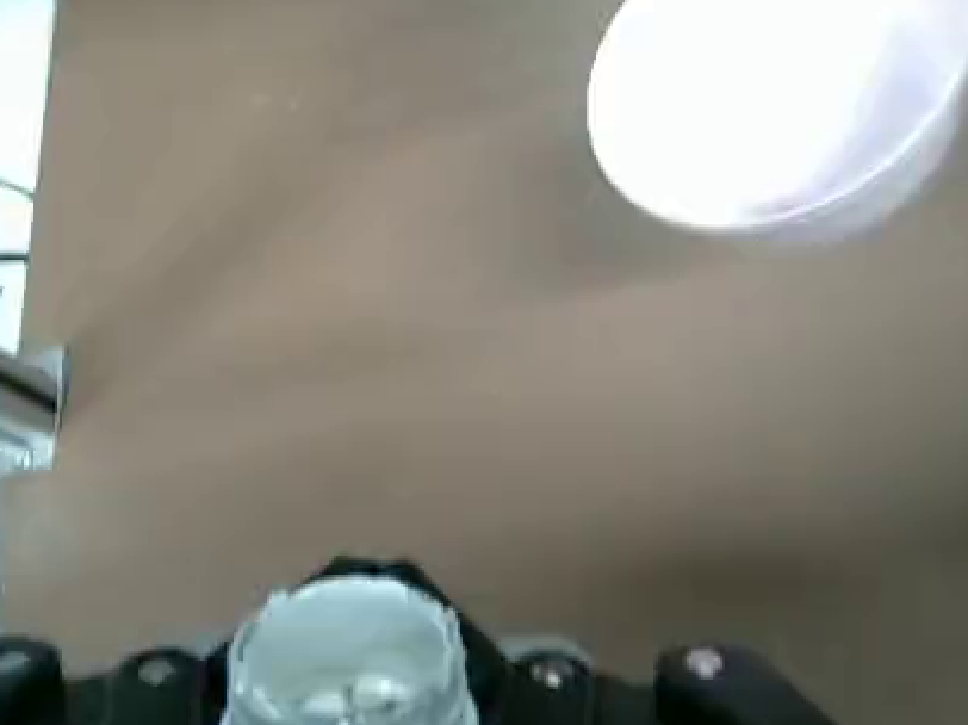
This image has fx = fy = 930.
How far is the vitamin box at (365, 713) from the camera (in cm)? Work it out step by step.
Actual size ≈ 2.8 cm
Edge pixels: (222, 713), (478, 713)
Size in pixels = 478 - 222 = 256 px
Distance = focal length * actual size / size in pixels = 930 * 2.8 / 256 = 10.2 cm
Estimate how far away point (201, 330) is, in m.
0.559
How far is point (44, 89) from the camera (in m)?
0.696
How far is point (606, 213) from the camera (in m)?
0.512
